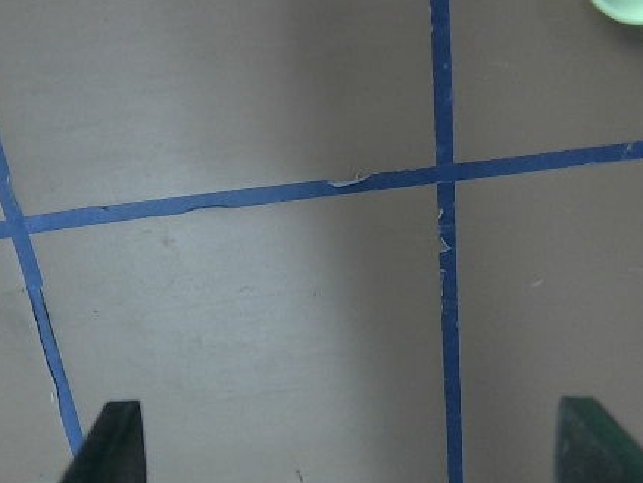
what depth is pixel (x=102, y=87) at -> ~355mm
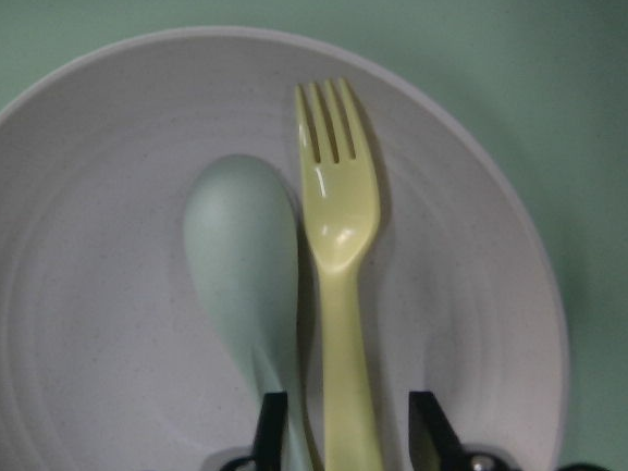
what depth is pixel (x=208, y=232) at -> ~158mm
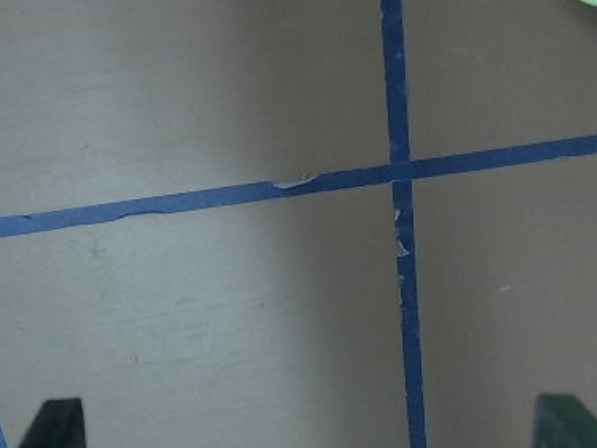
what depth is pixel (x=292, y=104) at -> ~360mm
